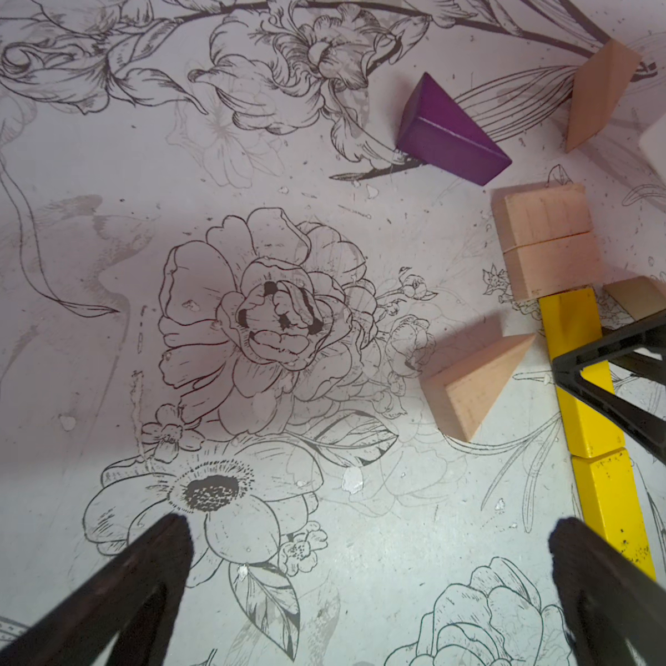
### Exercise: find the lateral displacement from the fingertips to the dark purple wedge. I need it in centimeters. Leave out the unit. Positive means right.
4.1

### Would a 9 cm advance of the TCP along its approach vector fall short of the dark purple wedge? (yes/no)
Yes.

